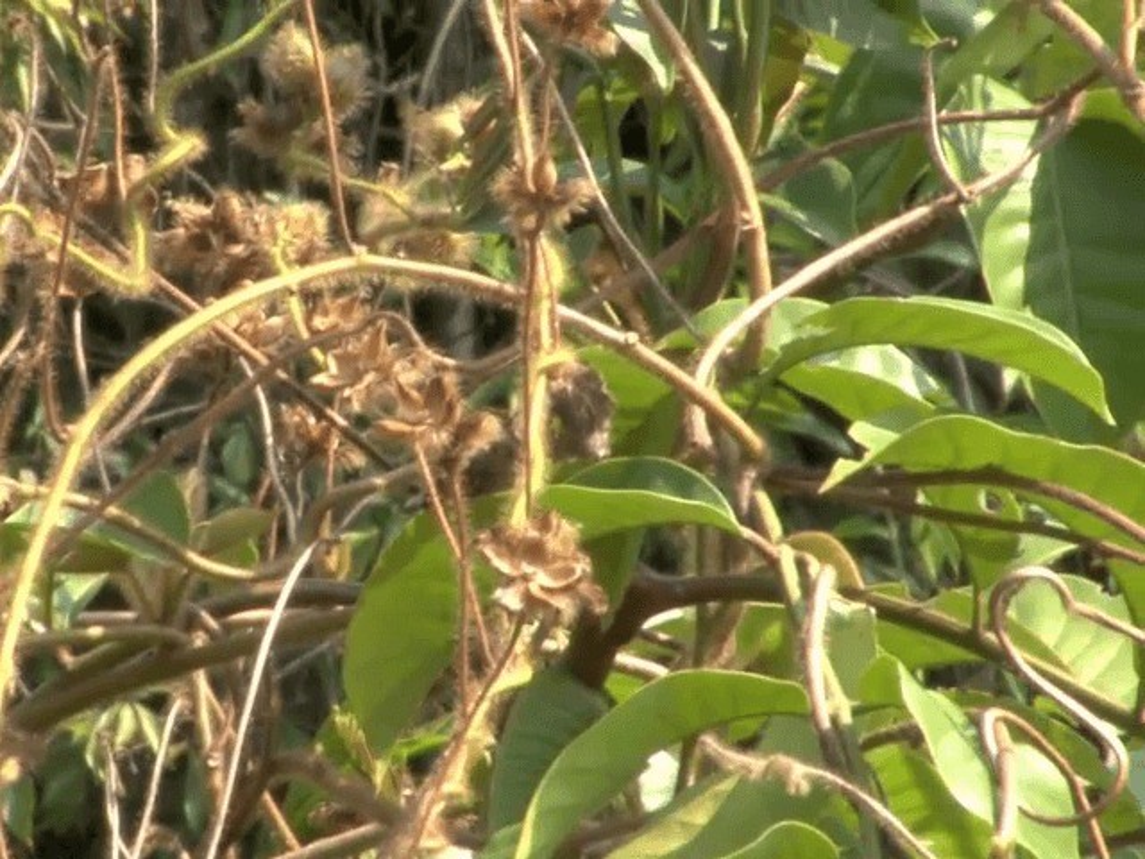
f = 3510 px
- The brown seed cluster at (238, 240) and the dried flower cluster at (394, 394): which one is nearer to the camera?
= dried flower cluster
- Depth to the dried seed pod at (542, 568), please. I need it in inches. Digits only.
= 26
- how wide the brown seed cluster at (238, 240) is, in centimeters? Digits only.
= 2
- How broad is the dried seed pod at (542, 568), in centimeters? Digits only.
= 3
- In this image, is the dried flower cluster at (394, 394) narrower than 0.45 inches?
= no
